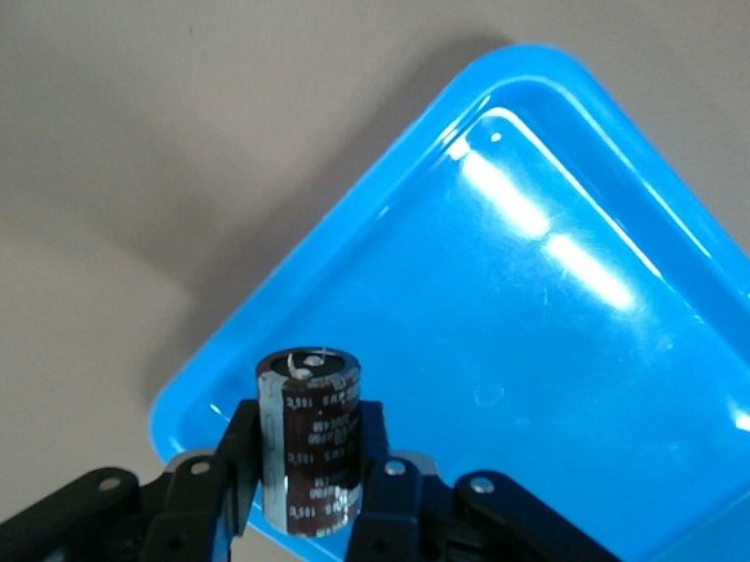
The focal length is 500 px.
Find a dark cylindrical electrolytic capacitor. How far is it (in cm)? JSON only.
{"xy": [309, 384], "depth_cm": 13.4}
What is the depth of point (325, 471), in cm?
13.7
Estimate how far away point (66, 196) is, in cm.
23.4
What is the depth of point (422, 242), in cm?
24.2
